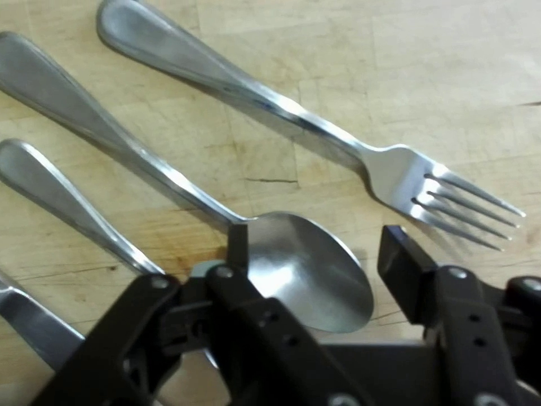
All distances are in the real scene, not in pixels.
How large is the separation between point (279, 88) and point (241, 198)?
0.051 meters

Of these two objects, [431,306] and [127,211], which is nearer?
[431,306]

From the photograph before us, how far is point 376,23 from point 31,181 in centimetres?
16.5

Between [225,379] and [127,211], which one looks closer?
[225,379]

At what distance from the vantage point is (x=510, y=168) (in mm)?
200

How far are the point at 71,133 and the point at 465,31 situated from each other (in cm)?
17.8

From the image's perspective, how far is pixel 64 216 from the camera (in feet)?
0.575

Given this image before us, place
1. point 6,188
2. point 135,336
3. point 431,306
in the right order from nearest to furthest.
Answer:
point 135,336
point 431,306
point 6,188

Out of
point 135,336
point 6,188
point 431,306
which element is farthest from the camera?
point 6,188

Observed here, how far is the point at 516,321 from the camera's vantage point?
0.118 meters

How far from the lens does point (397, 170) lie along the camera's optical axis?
0.190 metres

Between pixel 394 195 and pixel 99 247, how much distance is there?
0.135 metres

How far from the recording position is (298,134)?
0.609ft

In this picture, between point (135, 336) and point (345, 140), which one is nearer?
point (135, 336)

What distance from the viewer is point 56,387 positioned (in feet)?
0.254

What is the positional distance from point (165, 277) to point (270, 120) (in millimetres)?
93

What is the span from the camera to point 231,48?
17.8 cm

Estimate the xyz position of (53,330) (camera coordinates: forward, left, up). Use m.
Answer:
(0.176, 0.096, -0.057)

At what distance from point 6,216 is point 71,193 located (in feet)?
0.101

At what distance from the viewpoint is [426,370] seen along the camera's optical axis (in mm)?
90

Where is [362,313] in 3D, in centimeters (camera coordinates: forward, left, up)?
(18.0, -3.9, -4.7)

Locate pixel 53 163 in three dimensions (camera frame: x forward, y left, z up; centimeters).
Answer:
(17.3, 9.4, 1.7)

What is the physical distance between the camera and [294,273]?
18.0 cm
